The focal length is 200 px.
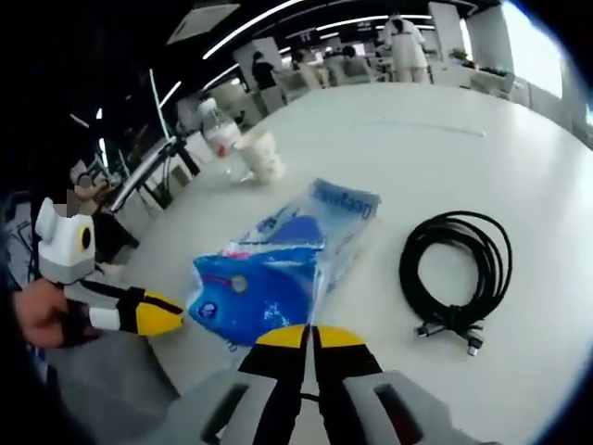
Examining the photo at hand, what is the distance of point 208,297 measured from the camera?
6.78 inches

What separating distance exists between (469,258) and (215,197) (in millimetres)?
416

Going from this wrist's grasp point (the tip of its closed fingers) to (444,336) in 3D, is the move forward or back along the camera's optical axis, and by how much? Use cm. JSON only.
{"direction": "back", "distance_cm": 2.2}

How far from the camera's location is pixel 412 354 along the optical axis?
0.108 m

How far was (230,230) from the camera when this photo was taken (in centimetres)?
27.4

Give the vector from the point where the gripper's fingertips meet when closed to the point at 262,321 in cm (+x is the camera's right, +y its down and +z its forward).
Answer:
(-4.6, 1.7, 1.8)

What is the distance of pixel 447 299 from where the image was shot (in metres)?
0.122

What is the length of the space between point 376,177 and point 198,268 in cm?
24.1

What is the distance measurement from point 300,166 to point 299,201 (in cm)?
10.8

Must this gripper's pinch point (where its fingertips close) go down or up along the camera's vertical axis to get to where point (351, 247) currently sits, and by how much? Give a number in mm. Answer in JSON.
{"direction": "up", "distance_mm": 42}

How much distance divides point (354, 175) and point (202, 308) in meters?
0.249

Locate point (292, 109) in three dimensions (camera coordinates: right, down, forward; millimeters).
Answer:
(-53, -489, 677)

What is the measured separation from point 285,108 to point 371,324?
86.2 centimetres

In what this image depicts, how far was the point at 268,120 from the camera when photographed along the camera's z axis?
68.2 cm

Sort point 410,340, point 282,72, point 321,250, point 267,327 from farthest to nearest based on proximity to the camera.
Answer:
point 282,72, point 321,250, point 267,327, point 410,340

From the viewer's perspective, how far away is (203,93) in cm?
317.8

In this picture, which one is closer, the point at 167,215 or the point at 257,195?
the point at 257,195

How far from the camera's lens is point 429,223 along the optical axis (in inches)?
6.49

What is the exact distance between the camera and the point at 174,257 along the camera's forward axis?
0.286 meters

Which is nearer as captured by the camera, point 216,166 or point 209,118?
point 209,118

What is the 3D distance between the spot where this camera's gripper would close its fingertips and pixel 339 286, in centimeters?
4.4

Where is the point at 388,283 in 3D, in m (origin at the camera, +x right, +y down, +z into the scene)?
(0.071, 0.044, 0.153)

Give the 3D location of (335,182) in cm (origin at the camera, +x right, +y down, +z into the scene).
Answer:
(4.2, -6.9, 26.5)

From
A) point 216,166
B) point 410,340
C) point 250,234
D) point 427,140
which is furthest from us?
point 216,166

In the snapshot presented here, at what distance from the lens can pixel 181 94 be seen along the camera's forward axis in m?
2.938

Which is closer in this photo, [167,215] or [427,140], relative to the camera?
[427,140]

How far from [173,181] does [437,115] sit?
7.117ft
